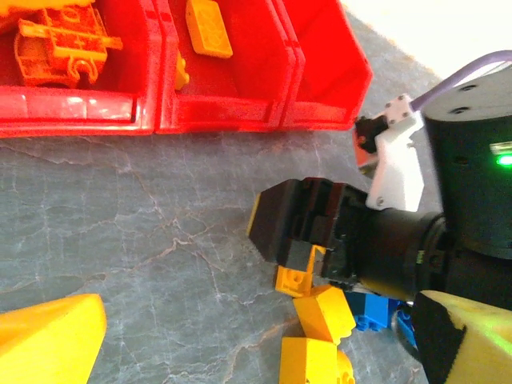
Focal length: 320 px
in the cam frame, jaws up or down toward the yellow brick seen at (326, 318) The gripper should go down.
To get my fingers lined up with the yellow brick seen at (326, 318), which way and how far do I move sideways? Roughly 5.7 cm right for the yellow brick seen at (326, 318).
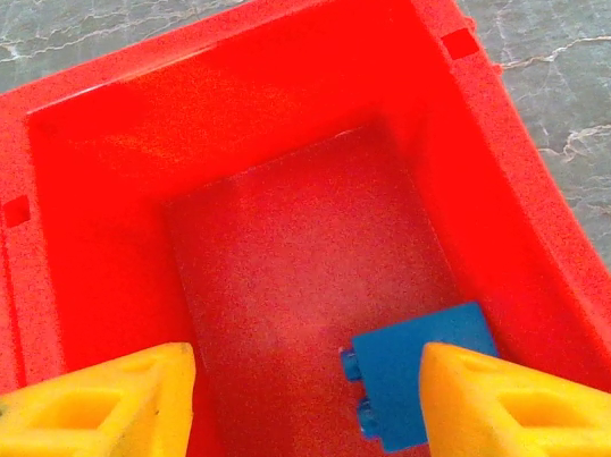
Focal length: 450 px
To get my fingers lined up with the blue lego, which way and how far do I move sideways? Roughly 2.2 cm right for the blue lego.
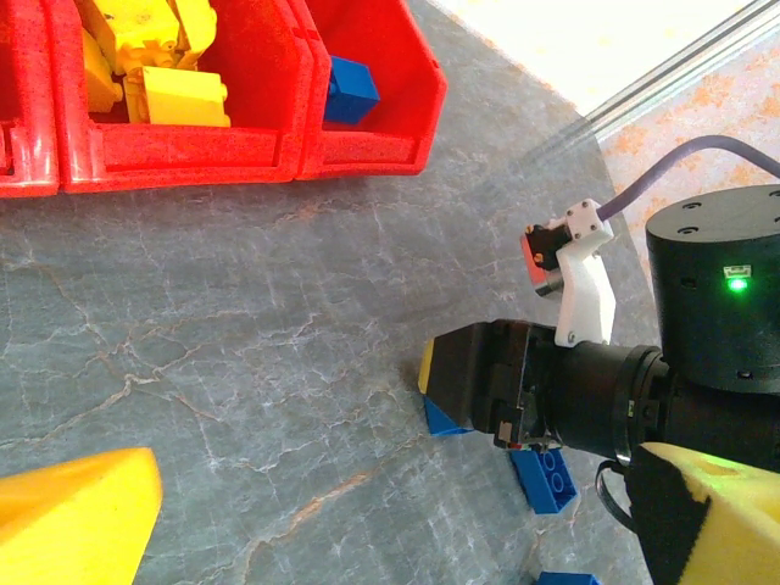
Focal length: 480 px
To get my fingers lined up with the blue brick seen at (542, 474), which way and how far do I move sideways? Roughly 10.8 cm right for the blue brick seen at (542, 474).
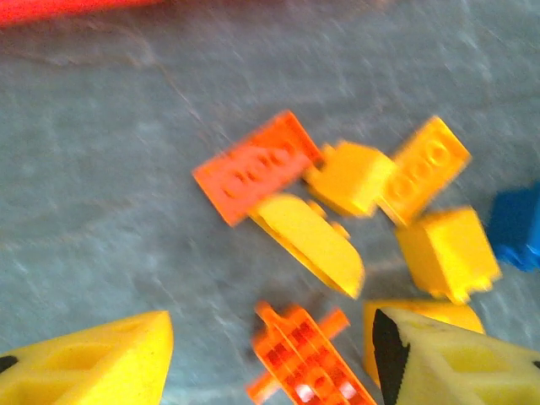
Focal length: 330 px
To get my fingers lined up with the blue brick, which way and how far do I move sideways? Roughly 14.4 cm right for the blue brick.
